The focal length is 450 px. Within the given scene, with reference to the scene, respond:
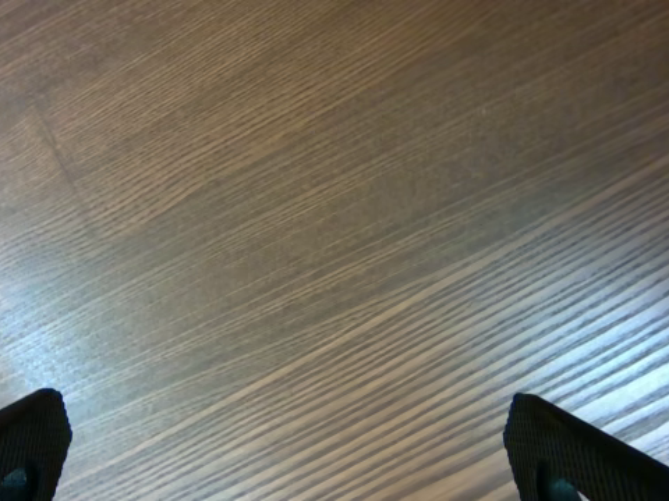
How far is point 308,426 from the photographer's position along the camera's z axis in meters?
0.278

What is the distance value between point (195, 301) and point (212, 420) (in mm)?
76

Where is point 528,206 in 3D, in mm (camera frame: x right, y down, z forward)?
(115, -26, 281)

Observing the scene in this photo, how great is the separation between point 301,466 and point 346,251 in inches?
5.37

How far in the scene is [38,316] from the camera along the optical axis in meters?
0.268

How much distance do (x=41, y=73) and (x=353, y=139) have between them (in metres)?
0.201

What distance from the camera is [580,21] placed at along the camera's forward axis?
0.281 meters

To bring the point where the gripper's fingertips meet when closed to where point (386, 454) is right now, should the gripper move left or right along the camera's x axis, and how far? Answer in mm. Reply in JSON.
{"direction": "right", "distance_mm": 41}

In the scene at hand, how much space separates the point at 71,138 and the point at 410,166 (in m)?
0.211

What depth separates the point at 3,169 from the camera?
265 mm

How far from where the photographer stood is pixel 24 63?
0.265 meters

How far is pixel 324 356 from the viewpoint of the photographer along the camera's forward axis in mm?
277

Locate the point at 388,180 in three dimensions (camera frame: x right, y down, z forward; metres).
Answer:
(0.031, -0.042, 0.277)

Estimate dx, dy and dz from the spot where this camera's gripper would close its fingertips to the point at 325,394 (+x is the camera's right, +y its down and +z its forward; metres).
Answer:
(0.004, 0.054, 0.184)

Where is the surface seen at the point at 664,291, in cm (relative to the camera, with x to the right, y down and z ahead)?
(19.3, 2.4, 28.6)

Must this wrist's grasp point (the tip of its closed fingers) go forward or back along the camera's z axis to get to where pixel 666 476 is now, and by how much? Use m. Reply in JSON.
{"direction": "back", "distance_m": 0.029}

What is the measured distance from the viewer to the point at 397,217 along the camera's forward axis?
0.278m

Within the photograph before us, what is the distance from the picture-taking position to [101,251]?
0.269m

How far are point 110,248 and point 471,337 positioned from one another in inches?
8.99

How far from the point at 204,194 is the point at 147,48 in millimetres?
98

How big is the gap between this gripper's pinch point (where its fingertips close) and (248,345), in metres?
0.187

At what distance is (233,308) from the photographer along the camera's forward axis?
0.899 feet
